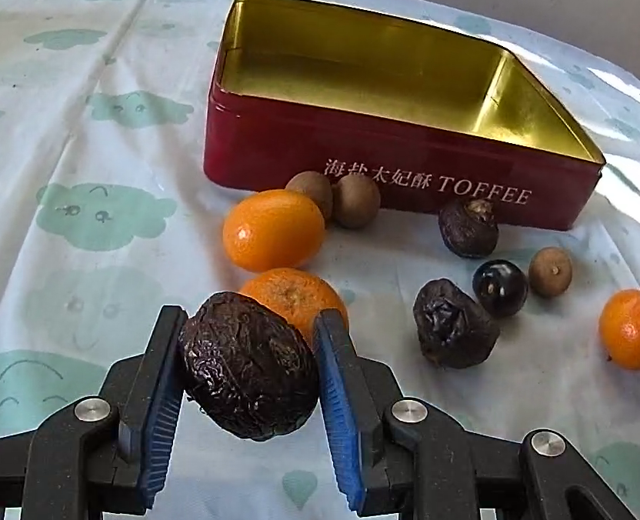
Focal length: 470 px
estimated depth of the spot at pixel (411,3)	546 millimeters
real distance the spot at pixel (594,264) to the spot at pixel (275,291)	213 millimeters
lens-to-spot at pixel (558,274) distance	215 millimeters
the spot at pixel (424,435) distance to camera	79 millimeters
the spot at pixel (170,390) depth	94 millimeters
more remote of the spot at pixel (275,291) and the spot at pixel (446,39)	The spot at pixel (446,39)
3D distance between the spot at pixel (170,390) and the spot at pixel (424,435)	52 millimeters
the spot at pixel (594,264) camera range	260 millimeters
